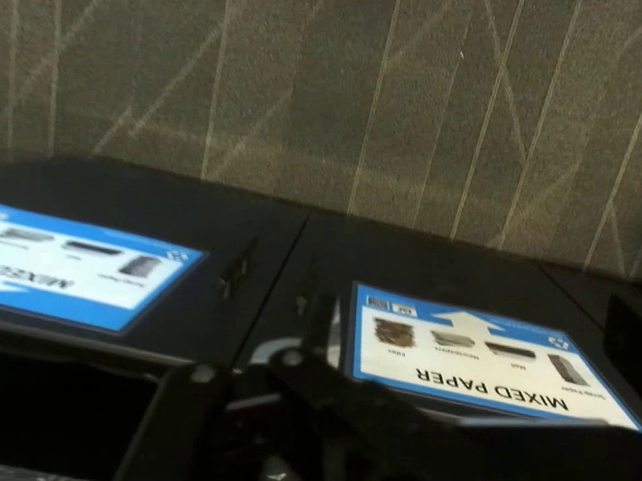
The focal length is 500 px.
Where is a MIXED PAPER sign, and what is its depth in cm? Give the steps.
Pixel: (479, 359)
Edge pixels: (351, 329), (614, 392)
Span in pixels = sqrt((614 - 351)^2 + (392 - 329)^2) = 270 px
True span: about 28.5 cm
Distance from the camera = focal length * true span / span in pixels = 500 * 28.5 / 270 = 52.8 cm
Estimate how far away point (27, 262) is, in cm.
47.8
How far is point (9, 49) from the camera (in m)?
0.962
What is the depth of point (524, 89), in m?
1.003
